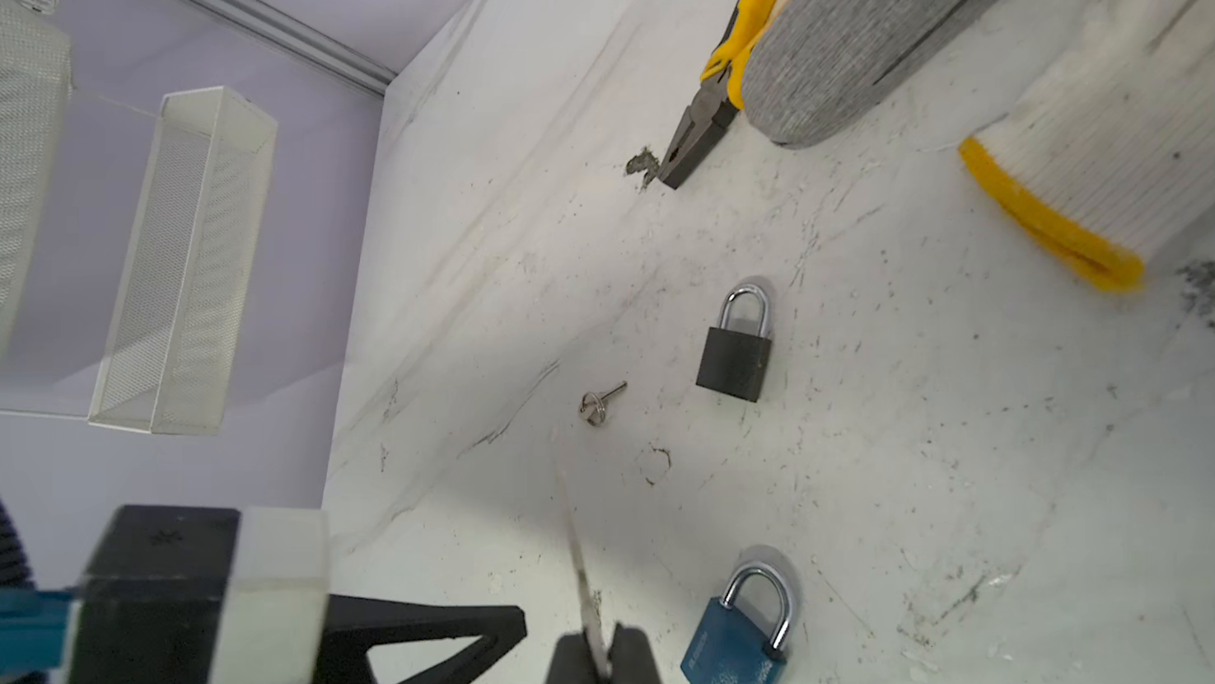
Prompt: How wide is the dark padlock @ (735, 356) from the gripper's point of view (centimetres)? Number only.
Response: 3.1

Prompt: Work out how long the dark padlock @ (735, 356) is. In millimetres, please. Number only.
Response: 51

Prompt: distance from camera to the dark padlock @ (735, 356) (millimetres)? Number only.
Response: 257

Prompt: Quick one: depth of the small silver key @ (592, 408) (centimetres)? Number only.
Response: 33.8

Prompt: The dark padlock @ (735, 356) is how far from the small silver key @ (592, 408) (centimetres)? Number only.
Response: 10.9

